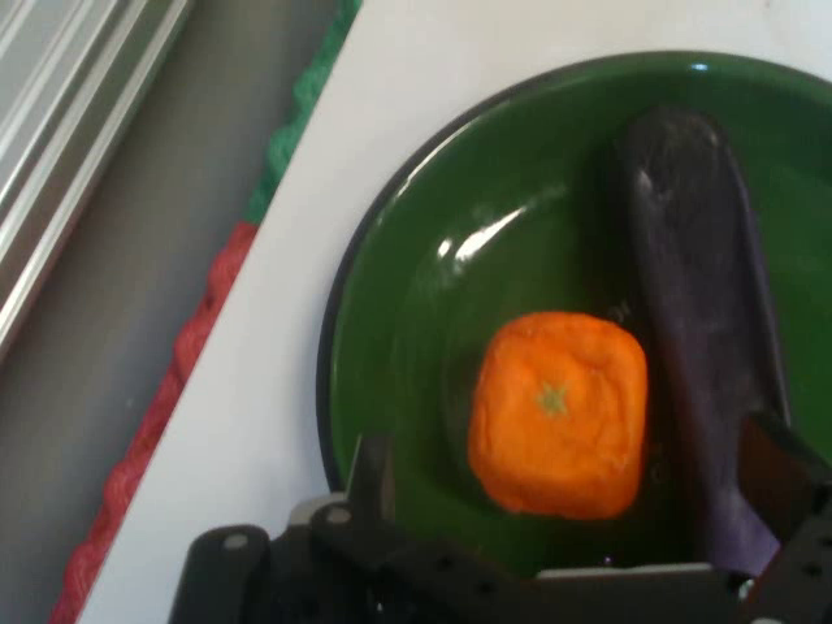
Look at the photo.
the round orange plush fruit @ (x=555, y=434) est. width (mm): 47
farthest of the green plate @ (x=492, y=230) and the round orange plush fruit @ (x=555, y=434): green plate
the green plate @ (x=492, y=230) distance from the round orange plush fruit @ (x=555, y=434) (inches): 3.7
